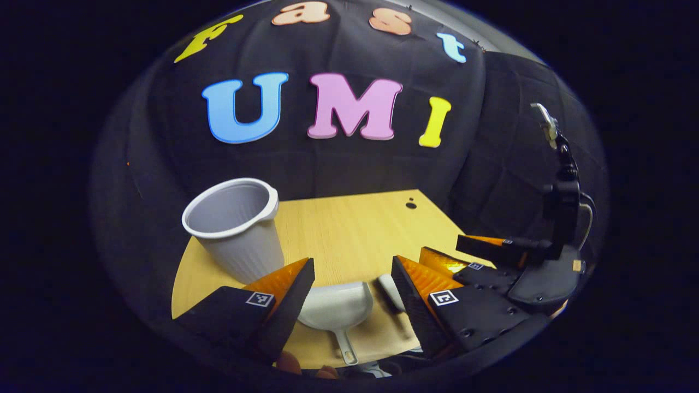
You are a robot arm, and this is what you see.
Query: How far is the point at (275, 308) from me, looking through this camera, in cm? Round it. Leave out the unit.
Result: 6
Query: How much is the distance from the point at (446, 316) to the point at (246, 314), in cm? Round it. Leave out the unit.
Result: 9
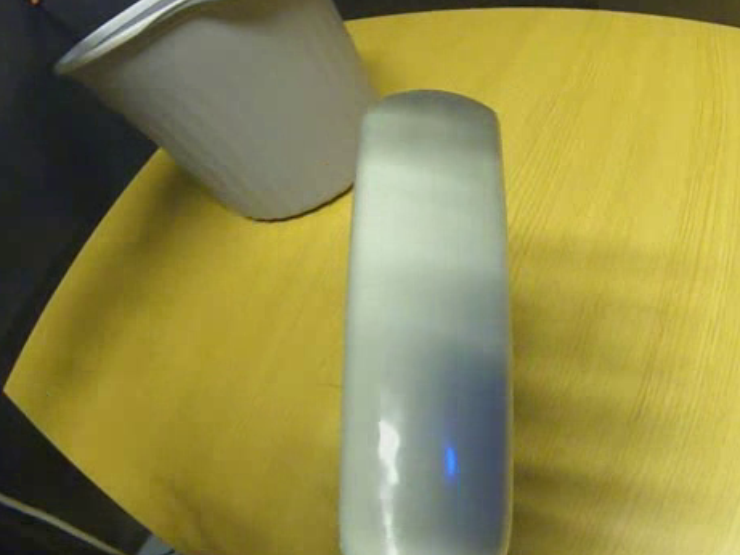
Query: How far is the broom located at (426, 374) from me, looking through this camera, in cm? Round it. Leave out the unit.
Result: 10
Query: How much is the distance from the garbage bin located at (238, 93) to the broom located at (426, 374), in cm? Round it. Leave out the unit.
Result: 30
